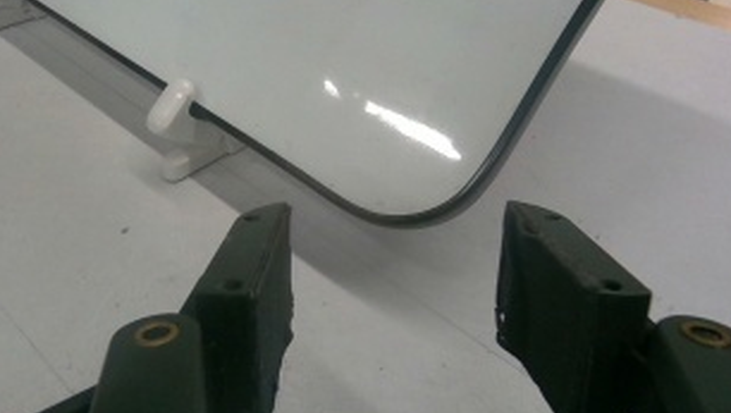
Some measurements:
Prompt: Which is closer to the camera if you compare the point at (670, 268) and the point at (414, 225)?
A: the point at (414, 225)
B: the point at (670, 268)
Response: A: the point at (414, 225)

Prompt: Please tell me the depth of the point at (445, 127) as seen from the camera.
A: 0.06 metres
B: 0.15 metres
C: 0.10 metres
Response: B: 0.15 metres

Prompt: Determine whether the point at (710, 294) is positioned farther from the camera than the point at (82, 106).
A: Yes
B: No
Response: B: No

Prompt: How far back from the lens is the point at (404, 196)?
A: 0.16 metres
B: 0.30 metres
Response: A: 0.16 metres

